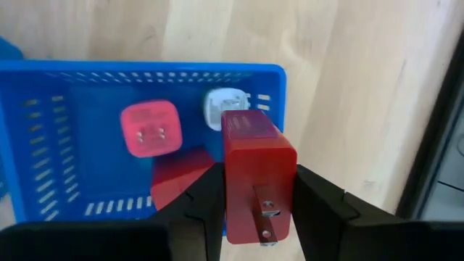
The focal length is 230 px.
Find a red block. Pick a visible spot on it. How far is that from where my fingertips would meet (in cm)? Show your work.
Where the fingertips would meet: at (255, 170), depth ≈ 10.9 cm
Red block: at (255, 174), depth ≈ 8.9 cm
Ahead = object depth − fingertip depth = 8.9 − 10.9 = -2.0 cm
Right of the fingertips ≈ -0.2 cm
Down from the fingertips ≈ -0.2 cm
Straight-line distance = √(ahead² + right² + down²) = √((-2.0)² + (-0.2)² + (-0.2)²) = 2.0 cm
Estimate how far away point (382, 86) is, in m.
0.239
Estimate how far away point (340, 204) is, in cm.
6.5
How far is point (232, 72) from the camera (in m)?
0.141
